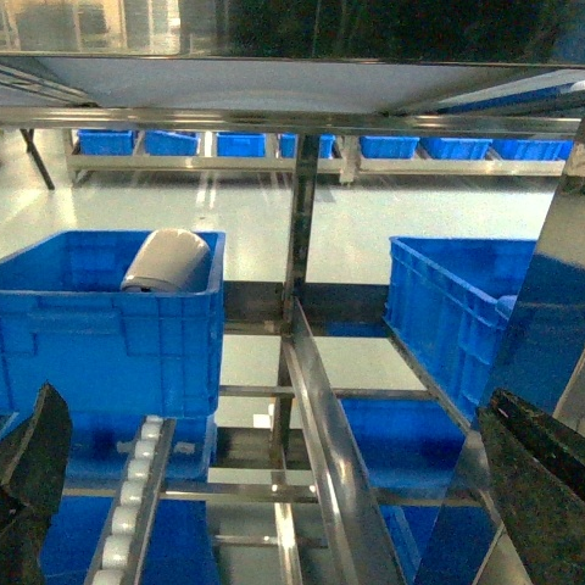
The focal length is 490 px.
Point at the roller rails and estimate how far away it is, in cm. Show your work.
Pixel: (133, 501)
Endpoints: (116, 498), (155, 510)
Span in the image = √((155 − 116)² + (510 − 498)²) = 41 px
Physical span ≈ 4.1 cm
Depth = focal length × physical span ÷ span in the image = 490 × 4.1 ÷ 41 = 49.0 cm
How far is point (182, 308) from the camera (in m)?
0.560
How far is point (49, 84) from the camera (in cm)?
21.4
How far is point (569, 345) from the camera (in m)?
0.169
